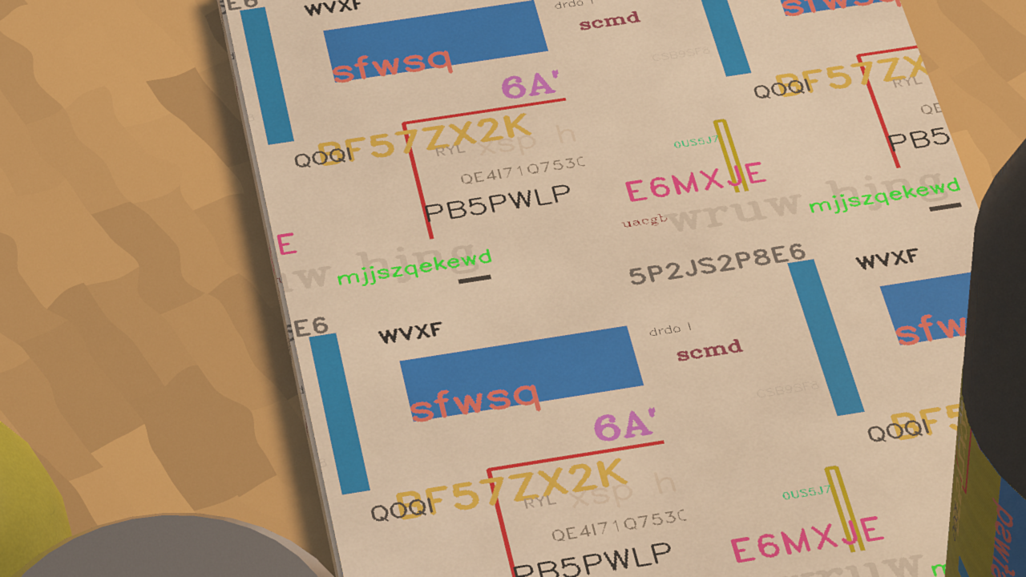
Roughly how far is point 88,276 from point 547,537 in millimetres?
141

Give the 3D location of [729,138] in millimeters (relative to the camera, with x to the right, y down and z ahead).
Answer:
(52, -36, 973)

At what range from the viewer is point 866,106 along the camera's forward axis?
97.9 cm

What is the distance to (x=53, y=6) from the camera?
1.02 metres

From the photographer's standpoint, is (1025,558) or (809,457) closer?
(1025,558)

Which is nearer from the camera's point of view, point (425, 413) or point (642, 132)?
point (425, 413)

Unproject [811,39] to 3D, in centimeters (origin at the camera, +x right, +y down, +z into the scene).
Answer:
(7.3, -6.1, 99.6)

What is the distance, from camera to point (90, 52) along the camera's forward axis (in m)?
1.01

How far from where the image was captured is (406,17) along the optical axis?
3.296 feet

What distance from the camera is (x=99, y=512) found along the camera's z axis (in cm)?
91.0

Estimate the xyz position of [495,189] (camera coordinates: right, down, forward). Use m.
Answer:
(-0.004, -0.023, 0.963)

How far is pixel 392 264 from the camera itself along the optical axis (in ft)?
3.11

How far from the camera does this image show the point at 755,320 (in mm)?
932

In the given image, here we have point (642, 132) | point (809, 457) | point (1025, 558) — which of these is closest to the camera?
point (1025, 558)

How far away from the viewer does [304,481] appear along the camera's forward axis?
91.4 centimetres

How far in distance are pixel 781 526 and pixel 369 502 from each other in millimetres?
91

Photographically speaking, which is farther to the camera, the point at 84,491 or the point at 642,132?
the point at 642,132

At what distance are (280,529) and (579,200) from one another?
0.374ft

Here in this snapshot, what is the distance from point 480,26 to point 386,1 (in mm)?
25

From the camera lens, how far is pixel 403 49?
99.7 centimetres

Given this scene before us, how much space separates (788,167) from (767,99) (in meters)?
0.02

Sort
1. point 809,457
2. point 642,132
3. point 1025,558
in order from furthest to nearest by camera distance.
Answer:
point 642,132 → point 809,457 → point 1025,558

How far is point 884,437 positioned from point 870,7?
14.0cm
